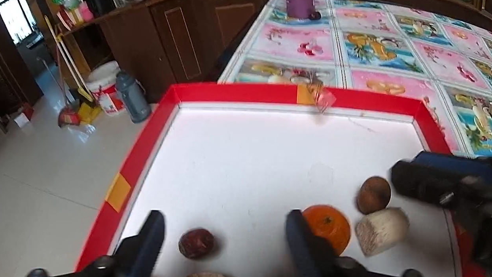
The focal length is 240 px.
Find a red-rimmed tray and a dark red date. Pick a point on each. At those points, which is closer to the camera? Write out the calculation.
Red-rimmed tray: pixel (163, 115), depth ≈ 22.2 cm
Dark red date: pixel (197, 242), depth ≈ 13.6 cm
Comparison: 13.6 < 22.2
Closer to the camera: dark red date
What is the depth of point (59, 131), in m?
1.800
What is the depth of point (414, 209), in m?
0.135
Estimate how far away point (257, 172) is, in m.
0.183
